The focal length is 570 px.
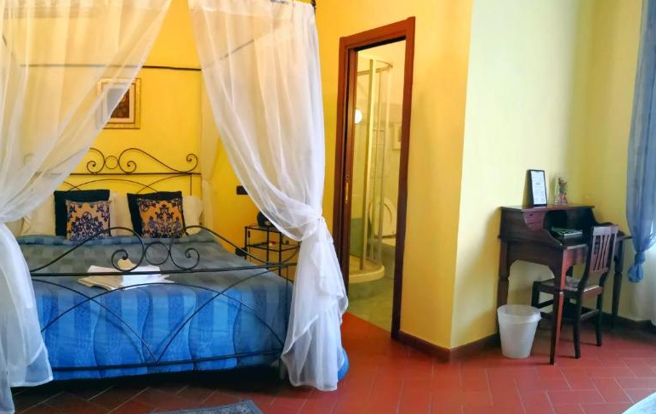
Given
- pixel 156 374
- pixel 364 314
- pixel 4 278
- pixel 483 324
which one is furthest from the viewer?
pixel 364 314

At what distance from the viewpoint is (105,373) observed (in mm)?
2753

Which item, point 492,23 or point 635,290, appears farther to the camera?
point 635,290

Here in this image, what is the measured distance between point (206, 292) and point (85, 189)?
7.88 ft

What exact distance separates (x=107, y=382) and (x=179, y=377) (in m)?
0.38

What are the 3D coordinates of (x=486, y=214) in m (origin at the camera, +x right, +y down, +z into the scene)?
(0.99, 0.05, 3.63)

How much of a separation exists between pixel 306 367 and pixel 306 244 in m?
0.65

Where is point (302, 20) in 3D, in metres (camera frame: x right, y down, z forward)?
(-0.13, -0.94, 2.88)

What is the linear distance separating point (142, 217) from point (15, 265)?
188 centimetres

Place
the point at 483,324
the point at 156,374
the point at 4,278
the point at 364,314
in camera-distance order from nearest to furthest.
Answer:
the point at 4,278 < the point at 156,374 < the point at 483,324 < the point at 364,314

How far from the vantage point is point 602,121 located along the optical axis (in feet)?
14.1

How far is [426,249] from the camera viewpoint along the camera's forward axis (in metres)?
3.65

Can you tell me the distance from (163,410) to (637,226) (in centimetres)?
328

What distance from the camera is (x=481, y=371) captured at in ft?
11.0

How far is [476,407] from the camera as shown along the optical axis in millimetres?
2882

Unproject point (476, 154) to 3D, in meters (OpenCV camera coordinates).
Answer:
(0.90, -0.32, 3.50)

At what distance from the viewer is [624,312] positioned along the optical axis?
4277 mm

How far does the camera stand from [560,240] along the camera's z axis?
349 centimetres

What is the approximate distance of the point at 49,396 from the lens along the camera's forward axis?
274 centimetres

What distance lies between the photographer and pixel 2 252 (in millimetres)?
2453

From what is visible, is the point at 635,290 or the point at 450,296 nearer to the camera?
the point at 450,296

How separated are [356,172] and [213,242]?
5.41 ft
